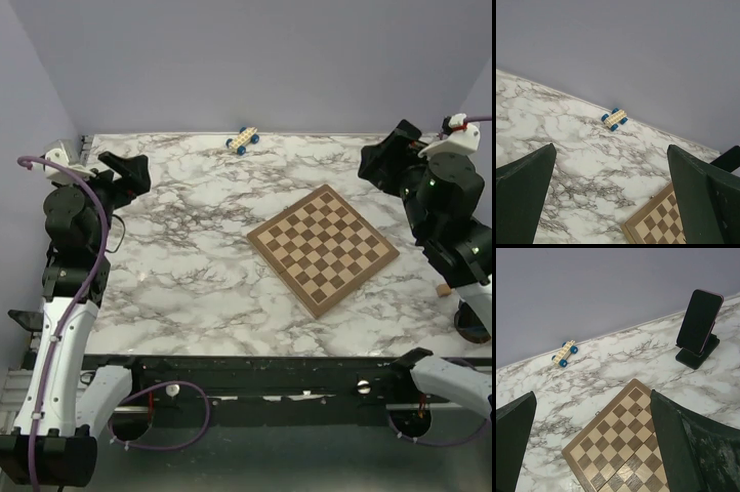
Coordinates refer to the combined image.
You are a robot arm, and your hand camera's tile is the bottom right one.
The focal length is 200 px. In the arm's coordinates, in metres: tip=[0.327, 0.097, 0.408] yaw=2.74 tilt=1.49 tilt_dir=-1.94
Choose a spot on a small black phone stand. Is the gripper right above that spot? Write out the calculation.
Small black phone stand: at (700, 355)
Spot straight below the gripper: (664, 472)
Error right in the image ≈ 0.147 m
Error up in the image ≈ 0.253 m
Image right, in the arm's axes = (cos(yaw), sin(yaw)) = (cos(2.74), sin(2.74)) = (-0.920, 0.391)
Image up, in the arm's axes = (-sin(yaw), cos(yaw)) = (-0.391, -0.920)
Move = error right × image right + error up × image up = 0.147 × (-0.920, 0.391) + 0.253 × (-0.391, -0.920) = (-0.234, -0.175) m
Target = tip + move = (0.327, 0.097) + (-0.234, -0.175) = (0.093, -0.078) m
Distance to move = √((-0.234)² + (-0.175)²) = 0.292 m
Lined up (within 0.02 m)? 0.292 ≥ 0.02, so no
